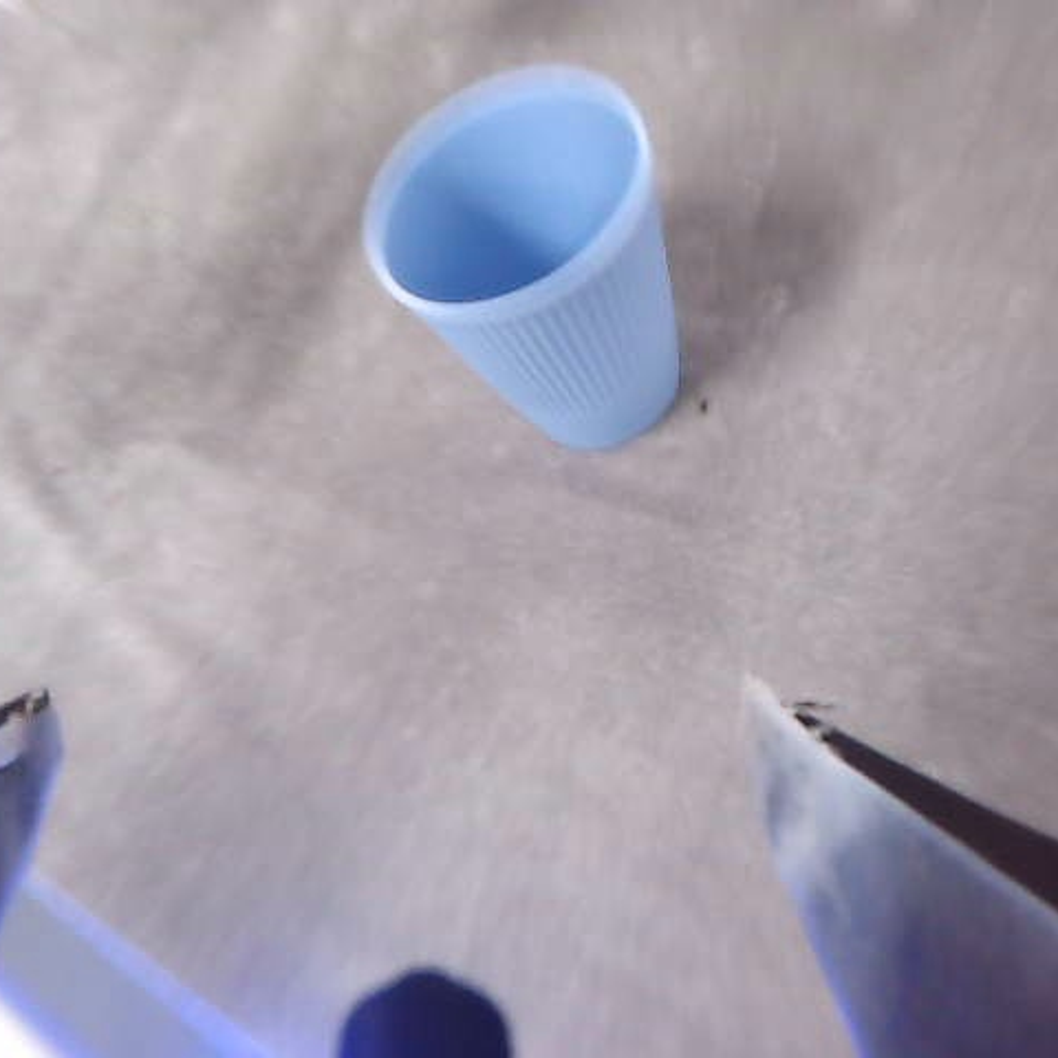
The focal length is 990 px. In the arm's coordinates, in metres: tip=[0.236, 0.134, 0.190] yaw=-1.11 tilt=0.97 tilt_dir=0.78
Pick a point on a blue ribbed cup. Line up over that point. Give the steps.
Blue ribbed cup: at (512, 219)
Spot straight below the gripper: (671, 927)
Error right in the image: about -0.011 m
Error up in the image: about 0.205 m
Image right, in the arm's axes = (cos(yaw), sin(yaw)) = (cos(-1.11), sin(-1.11)) = (0.445, -0.896)
Image up, in the arm's axes = (-sin(yaw), cos(yaw)) = (0.896, 0.445)
Move = error right * image right + error up * image up = -0.011 * (0.445, -0.896) + 0.205 * (0.896, 0.445) = (0.179, 0.101) m
New position = tip + move = (0.236, 0.134) + (0.179, 0.101) = (0.415, 0.235) m
Distance to move = sqrt(0.179^2 + 0.101^2) = 0.206 m
Lined up before moving (within 0.02 m)? 0.206 >= 0.02, so no
